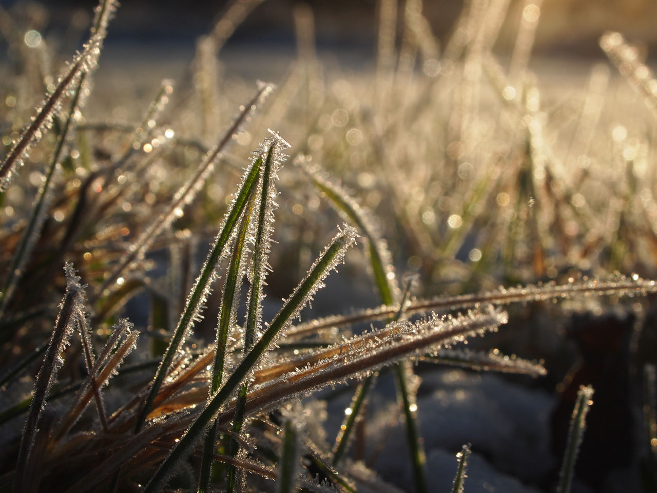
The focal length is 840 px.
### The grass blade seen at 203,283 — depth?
0.126 m.

